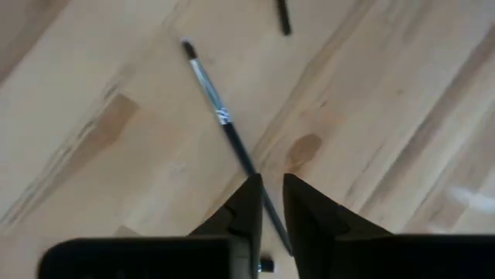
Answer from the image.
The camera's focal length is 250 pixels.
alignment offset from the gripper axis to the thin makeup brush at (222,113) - 0.029 m left, then 0.018 m up
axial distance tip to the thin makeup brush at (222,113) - 0.051 m
